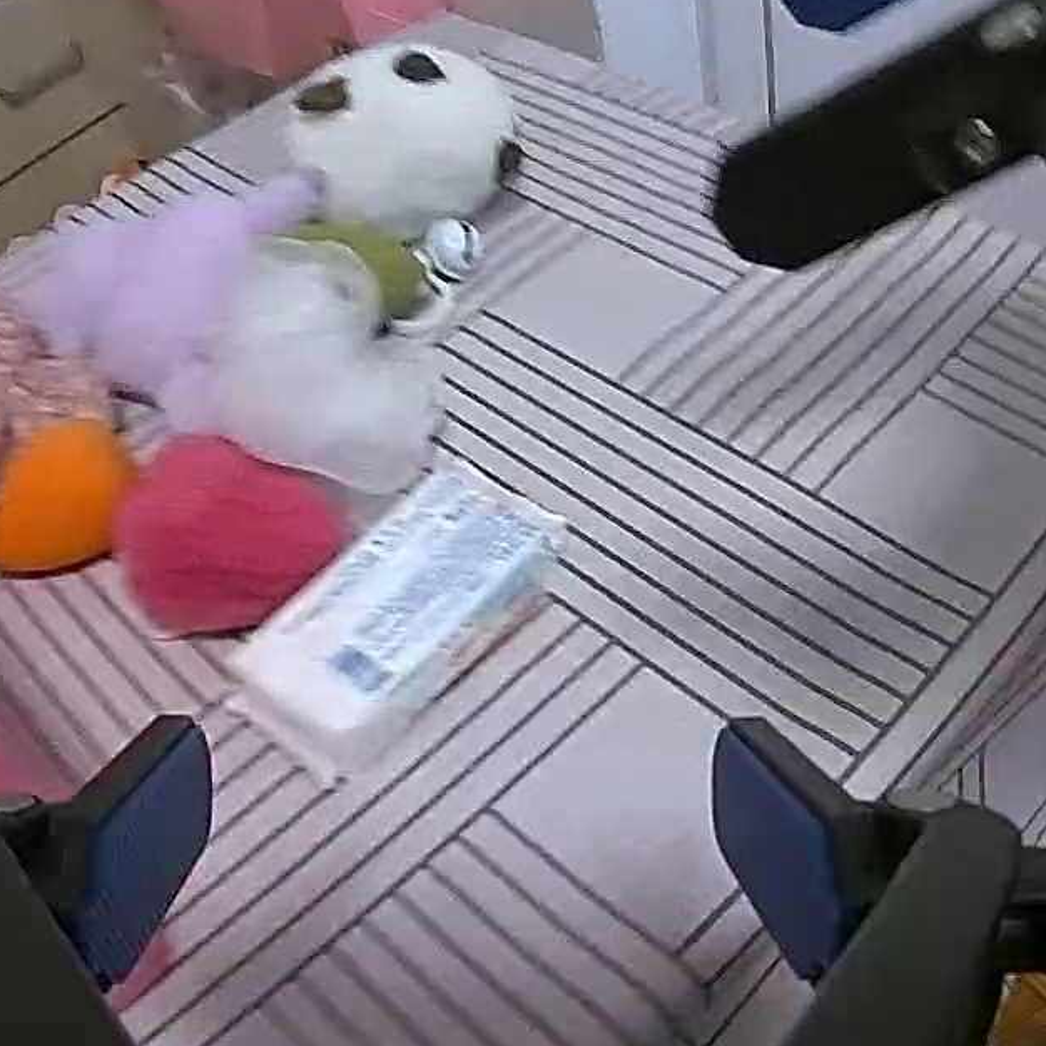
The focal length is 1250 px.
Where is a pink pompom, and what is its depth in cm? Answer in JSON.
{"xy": [226, 532], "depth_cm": 31.9}
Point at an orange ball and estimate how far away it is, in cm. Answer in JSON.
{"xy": [54, 498], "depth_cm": 34.6}
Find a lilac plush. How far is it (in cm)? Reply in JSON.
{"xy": [167, 281], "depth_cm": 39.5}
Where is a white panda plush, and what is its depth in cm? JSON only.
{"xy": [410, 122], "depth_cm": 40.8}
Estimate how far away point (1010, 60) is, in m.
0.112
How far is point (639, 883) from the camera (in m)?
0.266
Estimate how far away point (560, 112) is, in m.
0.498
